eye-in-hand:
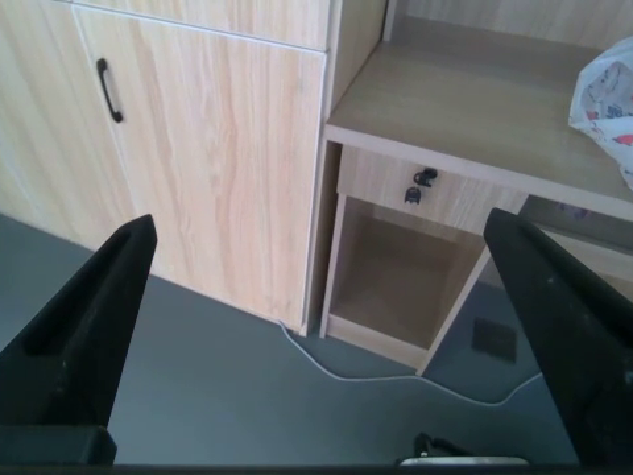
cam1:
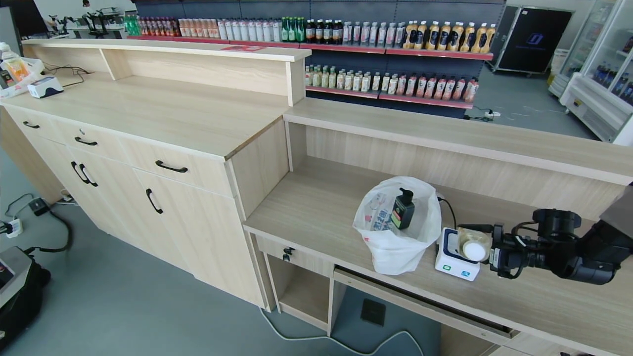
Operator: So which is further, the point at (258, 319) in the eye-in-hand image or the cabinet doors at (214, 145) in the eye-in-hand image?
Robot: The point at (258, 319) in the eye-in-hand image
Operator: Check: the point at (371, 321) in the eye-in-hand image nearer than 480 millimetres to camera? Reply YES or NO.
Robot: NO
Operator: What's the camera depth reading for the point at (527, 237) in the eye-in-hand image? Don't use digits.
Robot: One hundred nineteen millimetres
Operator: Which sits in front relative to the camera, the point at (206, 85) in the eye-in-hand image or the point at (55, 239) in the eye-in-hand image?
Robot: The point at (206, 85) in the eye-in-hand image
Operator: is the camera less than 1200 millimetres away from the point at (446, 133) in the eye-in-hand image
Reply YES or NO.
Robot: YES
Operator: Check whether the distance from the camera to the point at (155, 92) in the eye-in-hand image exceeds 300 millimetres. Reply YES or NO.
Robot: YES
